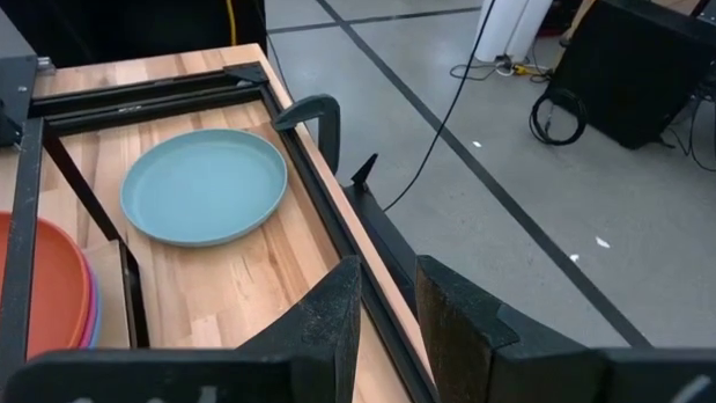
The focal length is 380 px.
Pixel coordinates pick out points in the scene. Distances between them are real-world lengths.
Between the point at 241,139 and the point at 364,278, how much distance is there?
0.845 ft

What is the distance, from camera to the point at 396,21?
2.870 metres

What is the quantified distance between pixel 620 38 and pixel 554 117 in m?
0.464

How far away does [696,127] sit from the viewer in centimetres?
220.3

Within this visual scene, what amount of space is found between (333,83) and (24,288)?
217.4 centimetres

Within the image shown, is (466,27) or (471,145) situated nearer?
(471,145)

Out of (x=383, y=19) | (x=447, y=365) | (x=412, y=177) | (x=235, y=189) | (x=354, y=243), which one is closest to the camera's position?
(x=447, y=365)

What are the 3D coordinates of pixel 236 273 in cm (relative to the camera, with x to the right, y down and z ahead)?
(-12.4, 7.4, 38.2)

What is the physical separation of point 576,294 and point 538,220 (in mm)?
348

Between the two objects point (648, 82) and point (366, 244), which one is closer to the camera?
point (366, 244)

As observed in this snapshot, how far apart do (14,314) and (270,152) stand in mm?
343

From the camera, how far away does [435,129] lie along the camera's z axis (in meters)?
1.989

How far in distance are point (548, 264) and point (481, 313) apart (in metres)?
1.574

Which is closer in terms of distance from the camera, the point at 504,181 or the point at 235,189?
the point at 235,189

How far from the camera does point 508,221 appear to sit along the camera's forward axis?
159.0 cm

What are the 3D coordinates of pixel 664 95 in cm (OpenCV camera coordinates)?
(145.7, -50.3, 178.6)

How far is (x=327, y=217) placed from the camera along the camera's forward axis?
16.69 inches

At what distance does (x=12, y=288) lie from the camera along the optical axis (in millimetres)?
165

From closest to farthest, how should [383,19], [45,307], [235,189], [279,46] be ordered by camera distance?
[45,307] → [235,189] → [279,46] → [383,19]

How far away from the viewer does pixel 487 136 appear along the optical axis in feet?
6.510

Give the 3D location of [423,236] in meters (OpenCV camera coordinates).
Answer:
(0.262, 0.140, 1.497)

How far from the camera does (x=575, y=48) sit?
6.487ft

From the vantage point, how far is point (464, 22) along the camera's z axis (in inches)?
116.16
